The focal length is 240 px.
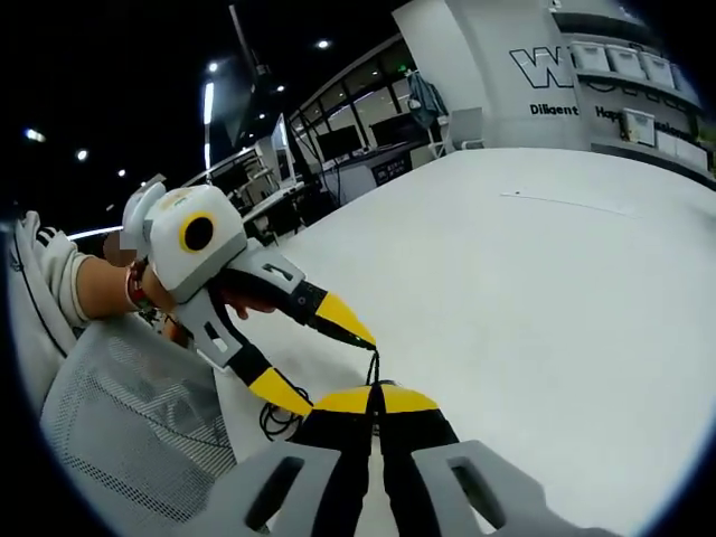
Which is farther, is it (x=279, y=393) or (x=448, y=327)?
(x=448, y=327)

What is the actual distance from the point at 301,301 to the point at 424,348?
113 mm

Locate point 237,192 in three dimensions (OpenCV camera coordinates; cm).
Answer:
(-210.5, -133.5, 328.1)

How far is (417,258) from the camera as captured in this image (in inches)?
12.60

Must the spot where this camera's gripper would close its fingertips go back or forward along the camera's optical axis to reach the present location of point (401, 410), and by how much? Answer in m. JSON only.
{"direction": "back", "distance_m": 0.046}

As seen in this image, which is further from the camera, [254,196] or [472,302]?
[254,196]

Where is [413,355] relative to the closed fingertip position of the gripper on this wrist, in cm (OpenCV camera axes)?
(3.6, 0.8, 7.0)

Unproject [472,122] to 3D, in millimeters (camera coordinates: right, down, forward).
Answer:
(1009, -1459, 1759)

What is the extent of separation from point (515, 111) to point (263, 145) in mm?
4524

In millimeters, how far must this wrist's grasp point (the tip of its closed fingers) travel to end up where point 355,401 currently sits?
42

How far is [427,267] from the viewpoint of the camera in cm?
29.5

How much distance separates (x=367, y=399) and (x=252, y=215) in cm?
73.7

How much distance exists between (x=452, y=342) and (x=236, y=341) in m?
0.169

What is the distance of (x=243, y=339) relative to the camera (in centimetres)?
13.9

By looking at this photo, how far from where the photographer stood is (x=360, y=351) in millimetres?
220

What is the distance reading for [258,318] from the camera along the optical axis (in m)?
0.343

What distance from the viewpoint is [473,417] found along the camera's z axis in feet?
0.422

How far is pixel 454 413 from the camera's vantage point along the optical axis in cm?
13.8

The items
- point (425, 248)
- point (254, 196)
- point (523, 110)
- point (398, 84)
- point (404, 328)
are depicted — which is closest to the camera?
point (404, 328)

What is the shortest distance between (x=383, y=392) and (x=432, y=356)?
10.3 centimetres

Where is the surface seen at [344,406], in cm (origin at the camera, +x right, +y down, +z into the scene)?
(-0.9, 5.0, 8.1)

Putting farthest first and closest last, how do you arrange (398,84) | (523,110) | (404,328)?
(398,84) > (523,110) > (404,328)

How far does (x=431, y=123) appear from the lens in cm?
200.3

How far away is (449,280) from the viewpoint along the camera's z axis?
259 millimetres

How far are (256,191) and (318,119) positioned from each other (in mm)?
1960

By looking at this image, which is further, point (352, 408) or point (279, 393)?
point (279, 393)

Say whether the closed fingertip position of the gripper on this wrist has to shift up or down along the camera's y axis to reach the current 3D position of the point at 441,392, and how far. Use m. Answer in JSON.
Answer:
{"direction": "down", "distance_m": 0.026}
